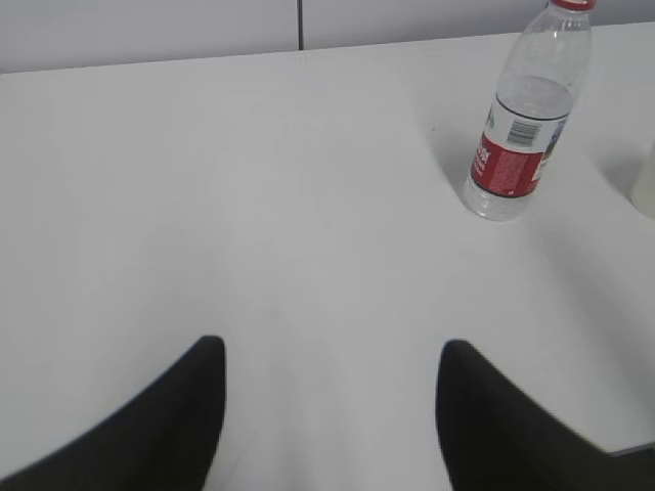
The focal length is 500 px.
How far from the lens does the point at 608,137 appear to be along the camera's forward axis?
0.51 meters

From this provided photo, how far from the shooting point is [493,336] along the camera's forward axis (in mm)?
357

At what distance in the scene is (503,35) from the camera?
662mm

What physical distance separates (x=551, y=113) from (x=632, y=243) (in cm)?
15.0

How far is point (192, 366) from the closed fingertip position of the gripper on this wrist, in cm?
3.6

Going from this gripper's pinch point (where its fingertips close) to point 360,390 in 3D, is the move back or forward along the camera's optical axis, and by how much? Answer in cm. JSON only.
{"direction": "forward", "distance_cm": 21.0}

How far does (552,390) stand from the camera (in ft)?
1.08

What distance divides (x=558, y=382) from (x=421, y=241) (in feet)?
0.47

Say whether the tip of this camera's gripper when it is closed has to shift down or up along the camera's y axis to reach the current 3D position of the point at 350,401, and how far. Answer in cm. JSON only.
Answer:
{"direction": "down", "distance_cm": 7.7}

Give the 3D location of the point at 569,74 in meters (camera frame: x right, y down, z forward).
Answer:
(0.155, -0.102, 0.329)

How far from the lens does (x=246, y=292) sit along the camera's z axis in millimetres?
383

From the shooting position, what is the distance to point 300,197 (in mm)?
452

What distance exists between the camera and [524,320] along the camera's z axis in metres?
0.36

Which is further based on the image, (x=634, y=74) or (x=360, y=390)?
(x=634, y=74)

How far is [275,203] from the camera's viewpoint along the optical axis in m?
0.45

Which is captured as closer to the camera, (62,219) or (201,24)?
(62,219)

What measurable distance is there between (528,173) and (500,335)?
0.12 metres

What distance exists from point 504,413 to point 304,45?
636 mm

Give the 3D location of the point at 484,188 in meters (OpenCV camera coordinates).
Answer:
(0.127, -0.035, 0.414)

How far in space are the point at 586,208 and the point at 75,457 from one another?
45.7 cm

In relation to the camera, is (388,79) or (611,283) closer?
(611,283)

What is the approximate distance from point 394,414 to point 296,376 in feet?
0.22

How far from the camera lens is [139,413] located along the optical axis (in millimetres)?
83

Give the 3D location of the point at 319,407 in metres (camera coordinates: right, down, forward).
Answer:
(-0.007, 0.113, 0.322)

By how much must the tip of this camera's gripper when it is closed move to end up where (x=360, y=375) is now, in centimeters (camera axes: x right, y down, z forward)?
(1.8, 6.4, 21.6)
